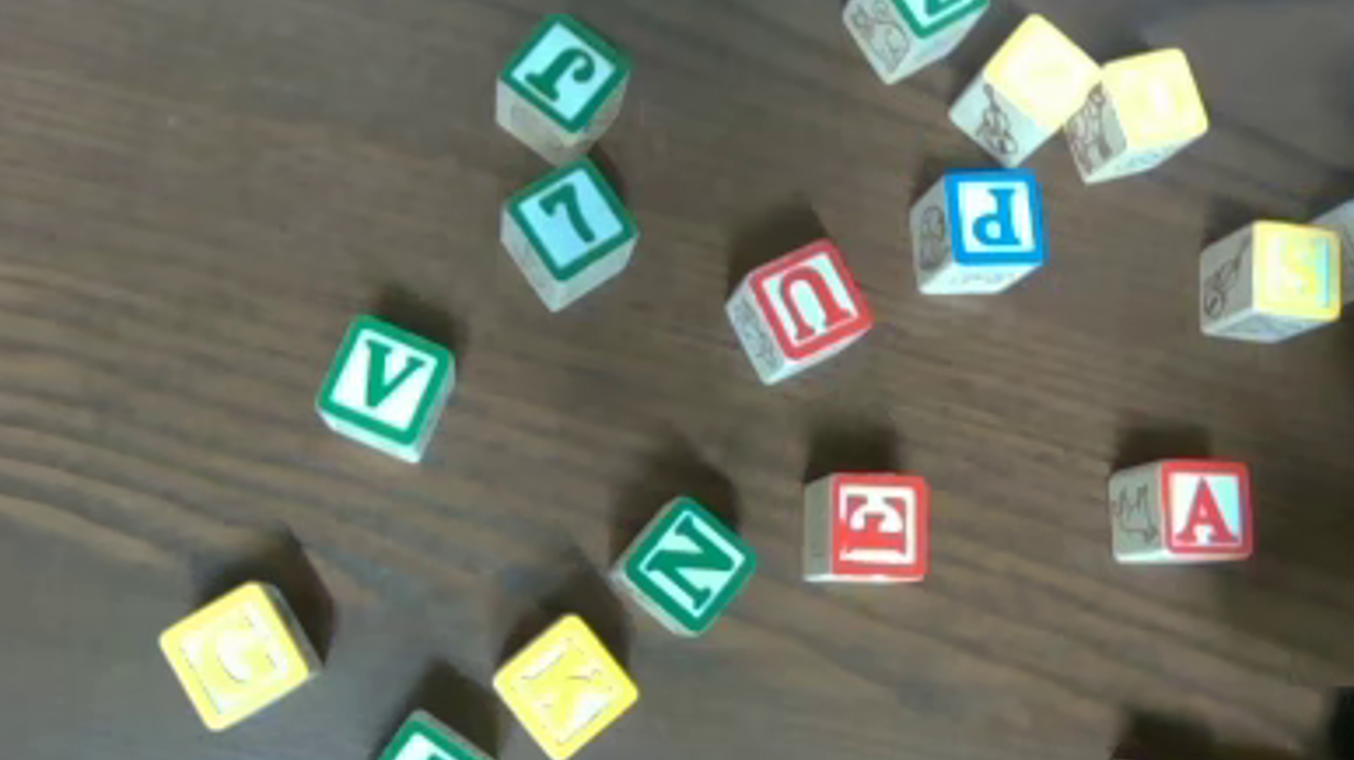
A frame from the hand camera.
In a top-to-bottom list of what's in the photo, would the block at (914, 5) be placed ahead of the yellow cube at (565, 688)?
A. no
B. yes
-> B
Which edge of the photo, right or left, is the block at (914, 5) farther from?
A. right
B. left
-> B
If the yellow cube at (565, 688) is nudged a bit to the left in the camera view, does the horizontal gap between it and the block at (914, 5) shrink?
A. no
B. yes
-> A
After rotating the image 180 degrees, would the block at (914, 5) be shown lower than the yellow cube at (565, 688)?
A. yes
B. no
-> A
